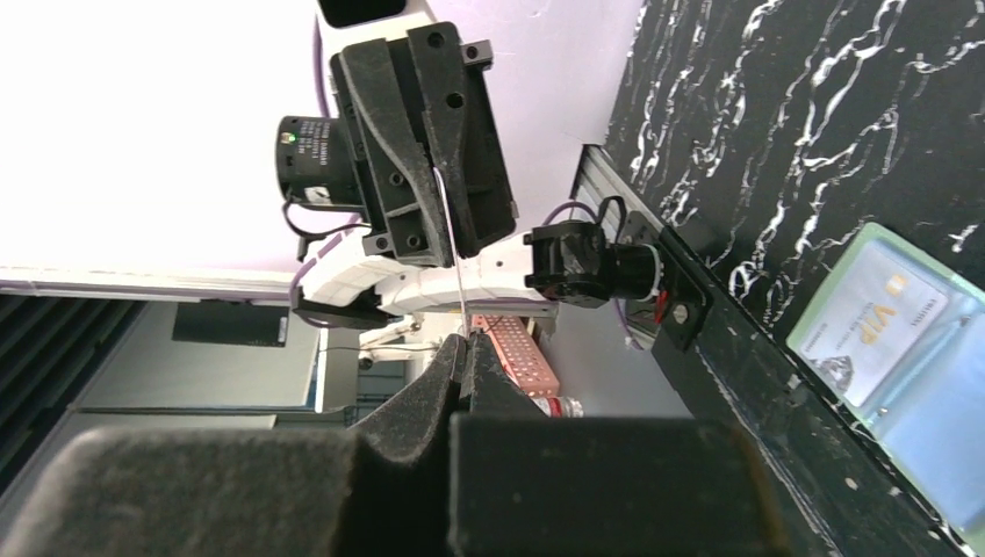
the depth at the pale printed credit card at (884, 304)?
About 0.293 m.
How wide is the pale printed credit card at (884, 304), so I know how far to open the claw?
Looks like 0.054 m.
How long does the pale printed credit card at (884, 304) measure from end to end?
0.084 m or so.
